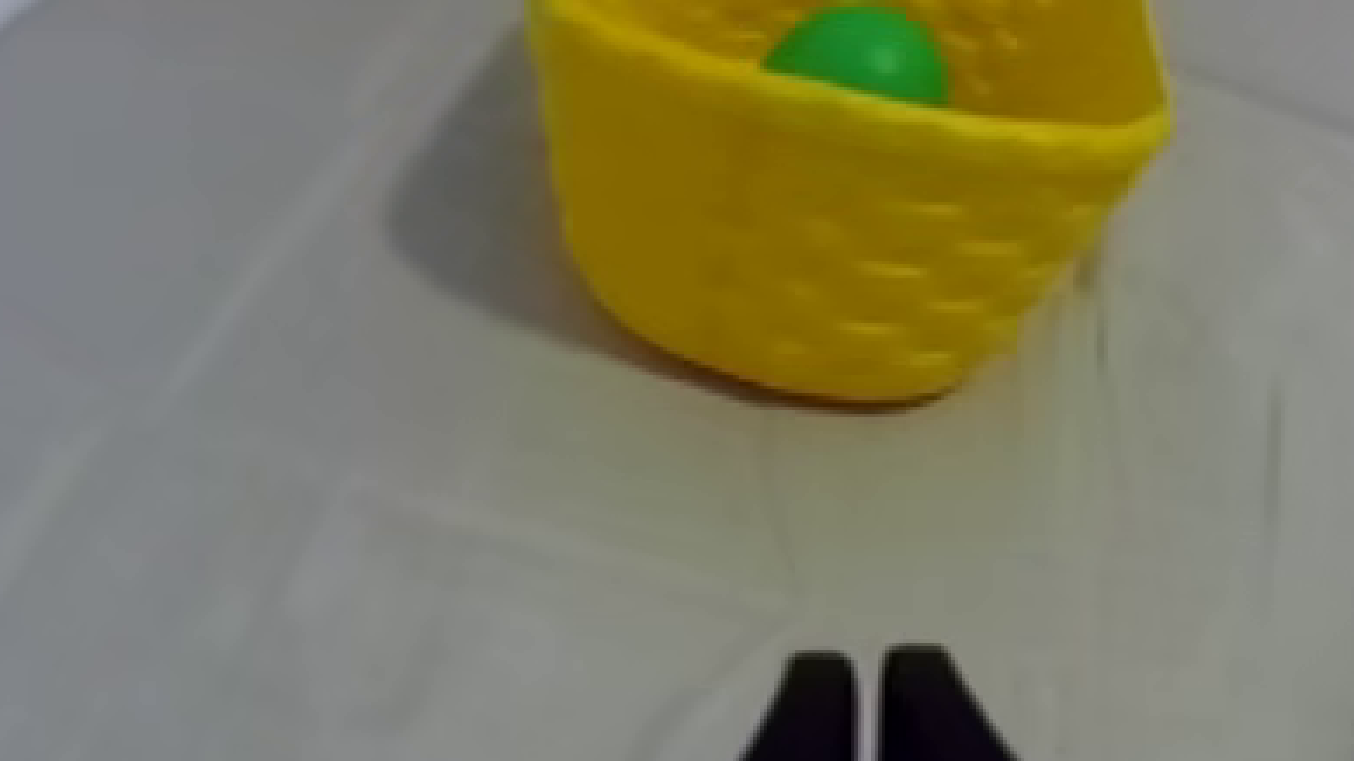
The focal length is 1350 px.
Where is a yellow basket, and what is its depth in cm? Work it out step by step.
Location: (821, 231)
Edge pixels: (533, 12), (1109, 205)
Apparent span = √((1109 - 533)² + (205 - 12)²) = 607 px
True span ≈ 17.3 cm
Depth = focal length · true span / apparent span = 1350 · 17.3 / 607 = 38.5 cm
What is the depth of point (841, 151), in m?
0.347
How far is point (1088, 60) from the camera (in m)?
0.470
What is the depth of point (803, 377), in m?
0.420
